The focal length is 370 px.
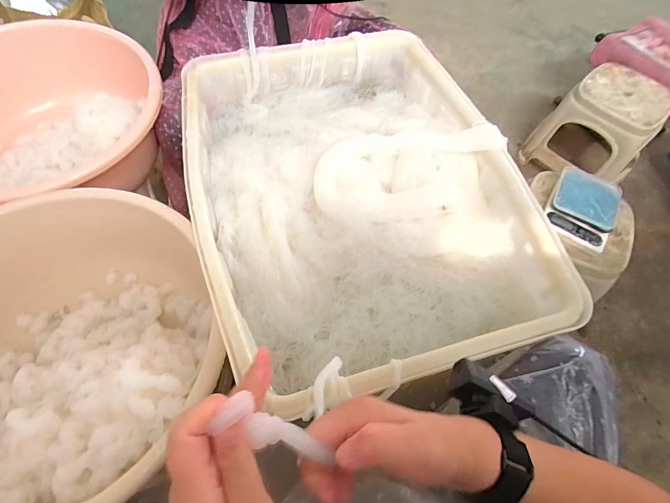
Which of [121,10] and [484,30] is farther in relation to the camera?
[484,30]

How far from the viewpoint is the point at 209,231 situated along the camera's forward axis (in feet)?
1.789

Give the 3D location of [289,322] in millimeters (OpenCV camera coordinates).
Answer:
(-68, 108, 552)

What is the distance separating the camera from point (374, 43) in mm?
778

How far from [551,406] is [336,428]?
1.023 ft

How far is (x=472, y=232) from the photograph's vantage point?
25.12 inches

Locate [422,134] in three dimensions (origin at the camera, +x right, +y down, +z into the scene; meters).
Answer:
(0.164, -0.218, 0.687)

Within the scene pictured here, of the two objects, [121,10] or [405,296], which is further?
[121,10]

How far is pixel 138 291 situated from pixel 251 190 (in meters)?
0.268

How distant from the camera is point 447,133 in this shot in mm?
683

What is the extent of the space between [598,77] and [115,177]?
1.231 meters

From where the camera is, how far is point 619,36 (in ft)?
3.715

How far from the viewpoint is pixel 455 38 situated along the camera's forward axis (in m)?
1.584

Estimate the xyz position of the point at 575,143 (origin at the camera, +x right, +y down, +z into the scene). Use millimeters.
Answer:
(829, -371, 1261)

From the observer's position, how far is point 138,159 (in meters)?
0.716

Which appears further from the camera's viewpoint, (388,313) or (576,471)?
(388,313)

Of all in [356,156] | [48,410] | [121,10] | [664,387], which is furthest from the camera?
[121,10]

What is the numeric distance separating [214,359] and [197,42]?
664 mm

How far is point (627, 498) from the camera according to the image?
0.917 feet

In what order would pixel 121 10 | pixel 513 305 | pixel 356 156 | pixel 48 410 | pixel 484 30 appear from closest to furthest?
pixel 48 410, pixel 513 305, pixel 356 156, pixel 121 10, pixel 484 30

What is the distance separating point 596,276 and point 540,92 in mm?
933

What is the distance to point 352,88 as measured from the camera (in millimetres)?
828

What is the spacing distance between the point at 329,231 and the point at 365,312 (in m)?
0.151
